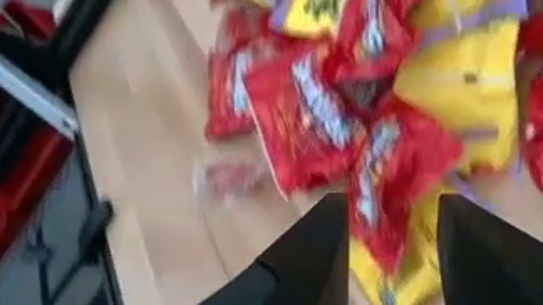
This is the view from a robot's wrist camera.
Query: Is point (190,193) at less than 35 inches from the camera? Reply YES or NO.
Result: YES
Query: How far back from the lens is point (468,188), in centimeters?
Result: 25.6 centimeters
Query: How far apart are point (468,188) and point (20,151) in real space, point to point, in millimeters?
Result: 681 millimeters
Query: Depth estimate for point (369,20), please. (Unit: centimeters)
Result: 26.6 centimeters
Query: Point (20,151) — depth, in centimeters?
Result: 78.4 centimeters
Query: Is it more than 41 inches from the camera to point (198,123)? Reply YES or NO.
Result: NO
